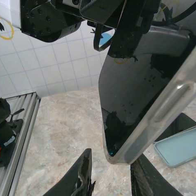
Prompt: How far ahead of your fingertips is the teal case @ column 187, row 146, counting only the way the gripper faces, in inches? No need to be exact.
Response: 9

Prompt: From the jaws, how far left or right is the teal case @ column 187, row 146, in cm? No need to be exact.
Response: 19 right

